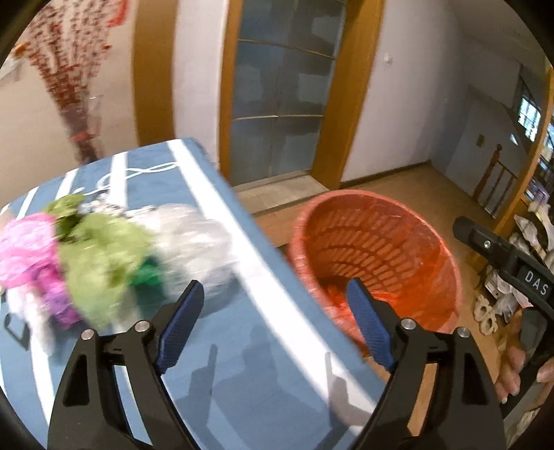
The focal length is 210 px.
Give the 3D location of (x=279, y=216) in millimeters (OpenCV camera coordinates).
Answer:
(20, -57, 1447)

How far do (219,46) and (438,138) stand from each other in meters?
3.642

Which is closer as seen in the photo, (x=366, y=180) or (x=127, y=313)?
(x=127, y=313)

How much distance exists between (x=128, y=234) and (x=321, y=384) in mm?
180

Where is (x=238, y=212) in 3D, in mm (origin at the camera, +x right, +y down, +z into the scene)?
(-48, -16, 265)

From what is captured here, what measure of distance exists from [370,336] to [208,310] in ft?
0.442

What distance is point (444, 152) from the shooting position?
2891 mm

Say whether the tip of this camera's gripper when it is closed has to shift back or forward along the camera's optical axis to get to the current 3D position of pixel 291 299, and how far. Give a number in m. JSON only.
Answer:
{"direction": "forward", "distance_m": 0.054}

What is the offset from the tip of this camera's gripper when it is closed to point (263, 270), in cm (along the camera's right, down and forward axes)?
(-1.2, 1.0, 7.5)

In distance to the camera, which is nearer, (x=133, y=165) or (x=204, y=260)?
(x=204, y=260)

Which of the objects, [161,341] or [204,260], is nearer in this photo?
[161,341]

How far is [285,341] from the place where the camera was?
155 mm

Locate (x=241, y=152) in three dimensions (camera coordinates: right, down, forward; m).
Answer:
(-0.235, -0.487, 1.375)

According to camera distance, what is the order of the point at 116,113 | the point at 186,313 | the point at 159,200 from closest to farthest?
the point at 186,313
the point at 159,200
the point at 116,113

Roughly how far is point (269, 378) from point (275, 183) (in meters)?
1.656

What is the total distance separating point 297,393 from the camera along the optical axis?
0.402 ft

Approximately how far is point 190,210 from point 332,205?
0.234 meters

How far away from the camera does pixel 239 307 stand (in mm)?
172

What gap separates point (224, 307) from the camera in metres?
0.170

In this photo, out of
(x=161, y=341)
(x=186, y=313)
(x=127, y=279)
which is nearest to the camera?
(x=161, y=341)

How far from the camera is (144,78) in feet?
1.731

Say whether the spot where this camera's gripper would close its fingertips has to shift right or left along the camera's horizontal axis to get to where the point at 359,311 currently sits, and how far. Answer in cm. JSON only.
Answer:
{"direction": "right", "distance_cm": 4.1}

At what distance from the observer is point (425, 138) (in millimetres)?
2310

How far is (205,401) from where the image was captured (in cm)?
10.7

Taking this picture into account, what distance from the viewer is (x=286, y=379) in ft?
0.427

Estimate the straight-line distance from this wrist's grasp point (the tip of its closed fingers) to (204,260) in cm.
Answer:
6.6

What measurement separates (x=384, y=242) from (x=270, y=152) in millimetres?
1285
